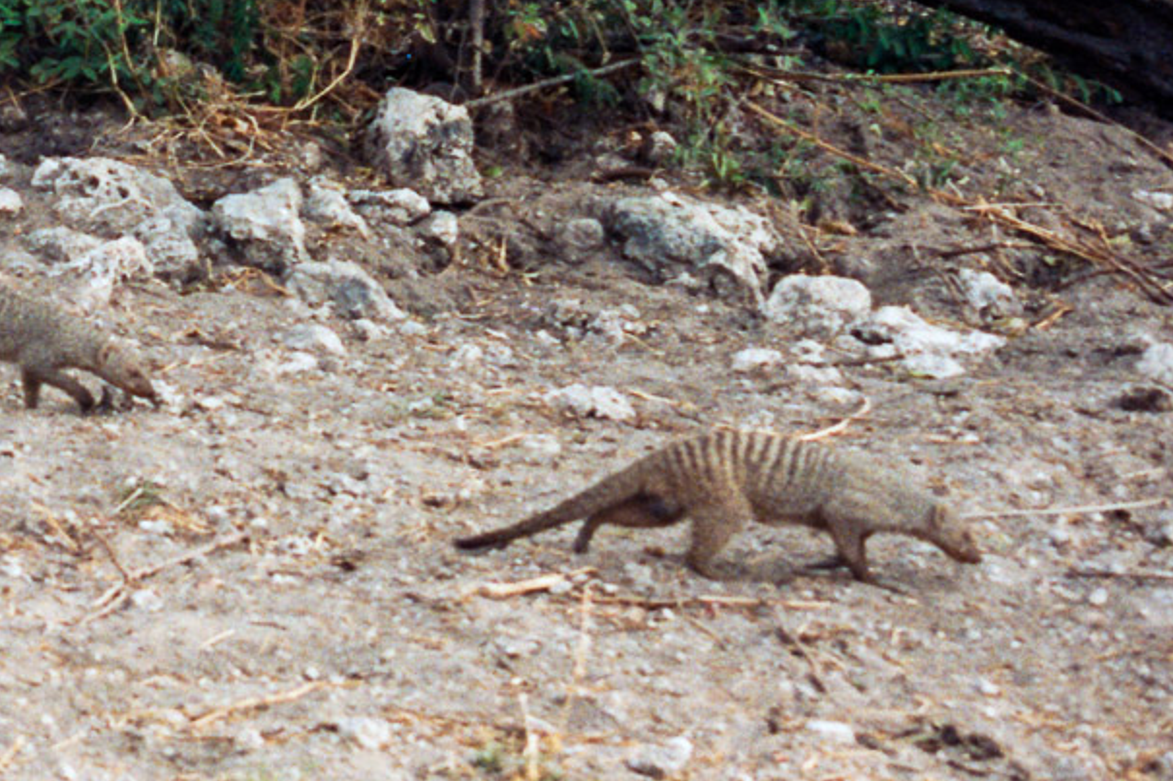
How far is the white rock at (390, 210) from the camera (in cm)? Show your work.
Endpoints: (354, 209), (431, 205)
Actual span: about 20.4 cm
Span in the image = sqrt((431 - 354)^2 + (209 - 205)^2) = 77 px
Focal length: about 4250 px
Depth = focal length * actual span / span in the image = 4250 * 20.4 / 77 = 1126.0 cm
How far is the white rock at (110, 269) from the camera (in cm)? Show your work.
Endpoints: (72, 295), (145, 248)
Actual span: about 21.7 cm
Span in the image = sqrt((145 - 72)^2 + (295 - 248)^2) = 87 px
Depth = focal length * actual span / span in the image = 4250 * 21.7 / 87 = 1060.1 cm
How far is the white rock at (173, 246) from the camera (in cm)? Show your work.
Endpoints: (158, 209), (199, 277)
Actual span: about 20.1 cm
Span in the image = sqrt((199 - 158)^2 + (277 - 209)^2) = 79 px
Depth = focal length * actual span / span in the image = 4250 * 20.1 / 79 = 1081.3 cm
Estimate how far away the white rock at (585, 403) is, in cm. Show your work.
Endpoints: (546, 397), (633, 408)
Actual span: about 19.4 cm
Span in the image = sqrt((633 - 546)^2 + (408 - 397)^2) = 88 px
Depth = focal length * actual span / span in the image = 4250 * 19.4 / 88 = 936.9 cm
